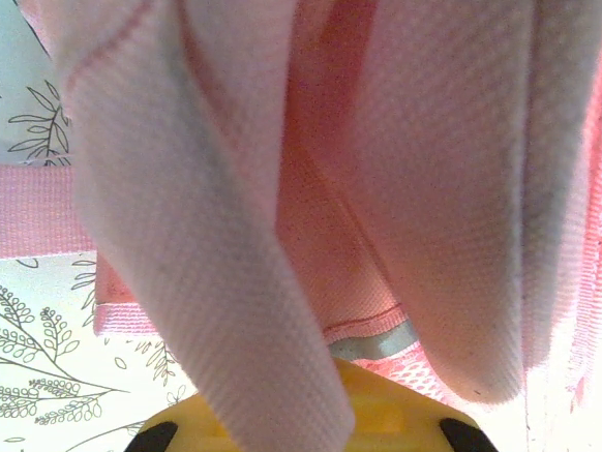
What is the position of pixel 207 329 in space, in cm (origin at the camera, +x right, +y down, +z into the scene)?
(-1.6, 1.8, 7.1)

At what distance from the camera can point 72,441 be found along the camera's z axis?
135mm

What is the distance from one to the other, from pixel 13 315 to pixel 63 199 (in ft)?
0.126

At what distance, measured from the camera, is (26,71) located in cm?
11.5

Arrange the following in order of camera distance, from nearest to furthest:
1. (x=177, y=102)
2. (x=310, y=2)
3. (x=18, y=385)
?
(x=177, y=102) → (x=310, y=2) → (x=18, y=385)

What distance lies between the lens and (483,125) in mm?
78

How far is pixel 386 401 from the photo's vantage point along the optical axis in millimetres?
71

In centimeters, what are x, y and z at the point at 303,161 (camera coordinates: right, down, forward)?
(0.1, -1.7, 10.7)

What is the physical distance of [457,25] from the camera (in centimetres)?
7.4

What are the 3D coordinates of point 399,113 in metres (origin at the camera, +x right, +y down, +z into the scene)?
(0.021, -0.024, 0.085)

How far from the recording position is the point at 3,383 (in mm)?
122

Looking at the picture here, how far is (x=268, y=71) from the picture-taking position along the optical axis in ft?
0.261

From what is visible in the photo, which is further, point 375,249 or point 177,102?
point 375,249

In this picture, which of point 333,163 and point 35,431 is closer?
point 333,163

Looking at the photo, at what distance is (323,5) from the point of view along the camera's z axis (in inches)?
3.59

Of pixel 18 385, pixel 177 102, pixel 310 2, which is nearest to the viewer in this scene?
pixel 177 102

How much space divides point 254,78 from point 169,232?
0.110 ft

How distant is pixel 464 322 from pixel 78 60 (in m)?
0.098

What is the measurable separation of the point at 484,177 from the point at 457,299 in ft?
0.099

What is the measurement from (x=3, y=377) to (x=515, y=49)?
16.0 centimetres

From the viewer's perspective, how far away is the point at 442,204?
8.8cm

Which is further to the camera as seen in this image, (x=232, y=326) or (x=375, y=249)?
(x=375, y=249)

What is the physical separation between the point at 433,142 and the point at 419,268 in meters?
0.032
